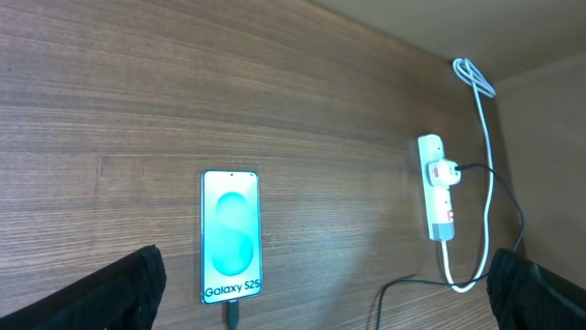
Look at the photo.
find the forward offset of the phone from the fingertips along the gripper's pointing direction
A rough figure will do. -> 0.23 metres
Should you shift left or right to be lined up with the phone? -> left
